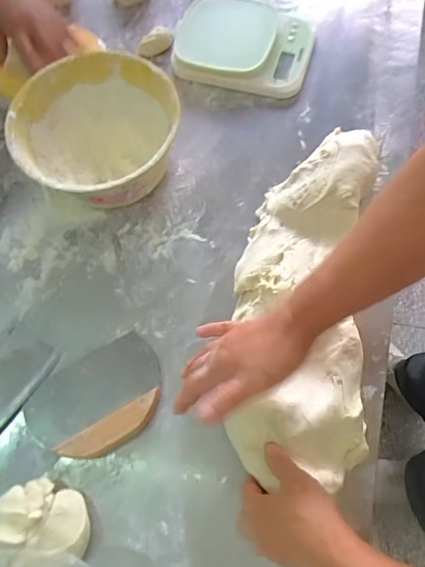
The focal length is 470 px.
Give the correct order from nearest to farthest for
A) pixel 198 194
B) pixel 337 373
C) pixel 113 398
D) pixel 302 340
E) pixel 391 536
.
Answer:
pixel 302 340 < pixel 337 373 < pixel 113 398 < pixel 198 194 < pixel 391 536

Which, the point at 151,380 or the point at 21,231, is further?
the point at 21,231

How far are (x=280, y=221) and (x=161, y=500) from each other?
34.4 cm

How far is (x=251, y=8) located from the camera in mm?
711

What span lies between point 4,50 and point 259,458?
63.1 cm

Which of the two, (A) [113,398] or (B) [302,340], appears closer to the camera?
(B) [302,340]

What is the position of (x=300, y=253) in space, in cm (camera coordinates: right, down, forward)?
(10.5, -3.5, 54.7)

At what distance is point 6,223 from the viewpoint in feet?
2.112

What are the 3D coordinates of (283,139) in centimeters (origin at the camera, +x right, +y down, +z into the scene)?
(9.9, -20.1, 65.0)

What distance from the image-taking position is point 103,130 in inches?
25.05

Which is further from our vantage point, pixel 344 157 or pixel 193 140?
pixel 193 140

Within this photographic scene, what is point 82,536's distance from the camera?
0.483 meters

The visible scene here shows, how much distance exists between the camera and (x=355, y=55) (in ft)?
2.269

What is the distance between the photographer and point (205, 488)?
51.0cm

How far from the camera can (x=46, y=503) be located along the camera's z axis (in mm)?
489

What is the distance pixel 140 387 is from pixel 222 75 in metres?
0.449

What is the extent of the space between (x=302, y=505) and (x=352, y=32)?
0.671m

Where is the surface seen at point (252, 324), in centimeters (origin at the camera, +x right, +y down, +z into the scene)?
(3.7, 3.8, 42.9)

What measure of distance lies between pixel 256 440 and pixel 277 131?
1.372ft

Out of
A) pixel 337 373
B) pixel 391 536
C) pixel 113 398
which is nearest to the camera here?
pixel 337 373

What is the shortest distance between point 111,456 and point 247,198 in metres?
0.359

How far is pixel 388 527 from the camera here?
113.7 centimetres

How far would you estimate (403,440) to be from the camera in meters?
1.182
